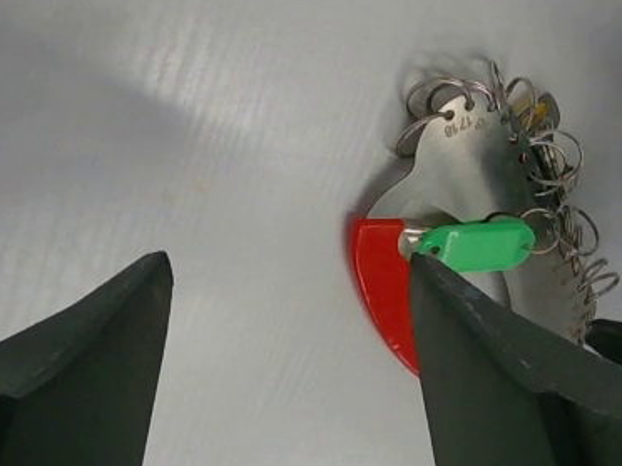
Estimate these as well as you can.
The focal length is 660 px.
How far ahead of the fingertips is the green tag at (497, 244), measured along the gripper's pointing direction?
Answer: About 6.0 centimetres.
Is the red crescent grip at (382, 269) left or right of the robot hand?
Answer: I'm going with right.
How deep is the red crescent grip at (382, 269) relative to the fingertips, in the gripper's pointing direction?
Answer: The red crescent grip at (382, 269): 4.7 centimetres.
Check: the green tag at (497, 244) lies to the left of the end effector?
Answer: No
